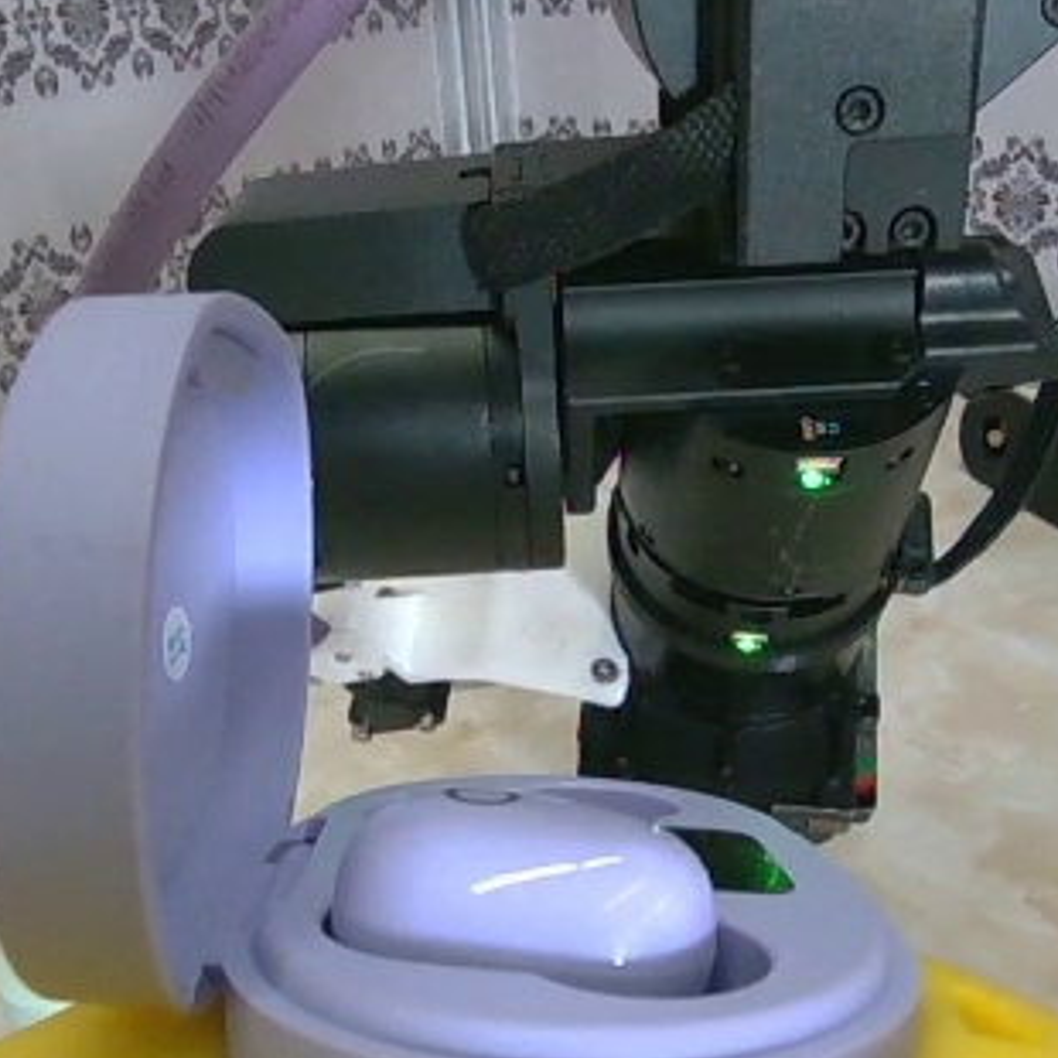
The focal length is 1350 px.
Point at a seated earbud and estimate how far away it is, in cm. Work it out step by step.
Position in the image: (581, 895)
Edges: (342, 856), (716, 916)
Apparent size = √((716 - 342)² + (916 - 856)²) = 379 px
Real size ≈ 2.0 cm
Distance = focal length × real size / apparent size = 1350 × 2.0 / 379 = 7.1 cm
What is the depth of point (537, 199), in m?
0.204
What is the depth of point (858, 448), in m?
0.213
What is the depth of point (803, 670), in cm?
27.1
